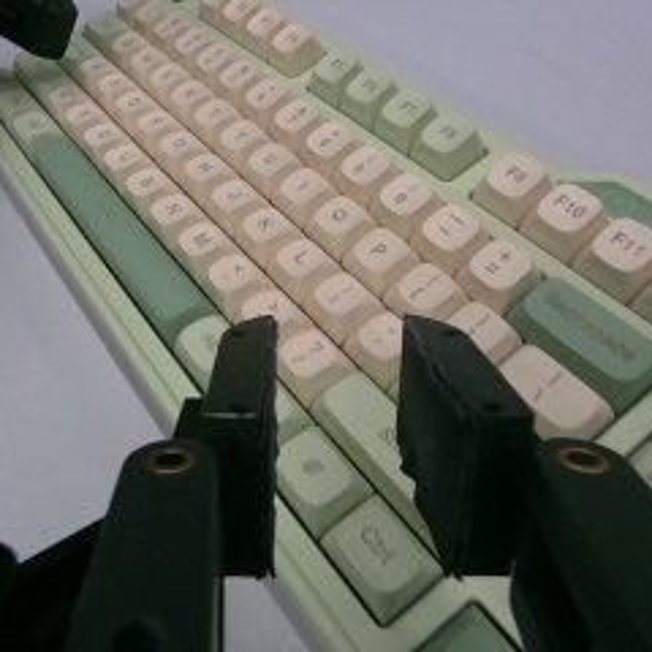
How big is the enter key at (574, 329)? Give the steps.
True size ≈ 3.5 cm
Edge pixels: (531, 295), (648, 387)
Apparent size = √((648 - 531)² + (387 - 295)²) = 149 px
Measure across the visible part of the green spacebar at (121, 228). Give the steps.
True size ≈ 1.6 cm
Edge pixels: (97, 248), (135, 218)
Apparent size = √((135 - 97)² + (248 - 218)²) = 48 px
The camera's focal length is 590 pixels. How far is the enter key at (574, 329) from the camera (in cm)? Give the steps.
Distance from the camera = focal length × true size / apparent size = 590 × 3.5 / 149 = 13.9 cm
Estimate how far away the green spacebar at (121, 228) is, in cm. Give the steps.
Distance from the camera = focal length × true size / apparent size = 590 × 1.6 / 48 = 19.7 cm
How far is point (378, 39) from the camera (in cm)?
29.8
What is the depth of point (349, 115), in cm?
21.6
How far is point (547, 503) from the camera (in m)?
0.06
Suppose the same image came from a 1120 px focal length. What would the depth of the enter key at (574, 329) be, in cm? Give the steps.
Distance from the camera = focal length × true size / apparent size = 1120 × 3.5 / 149 = 26.3 cm
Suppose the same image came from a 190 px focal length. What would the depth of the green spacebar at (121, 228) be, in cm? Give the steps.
Distance from the camera = focal length × true size / apparent size = 190 × 1.6 / 48 = 6.3 cm
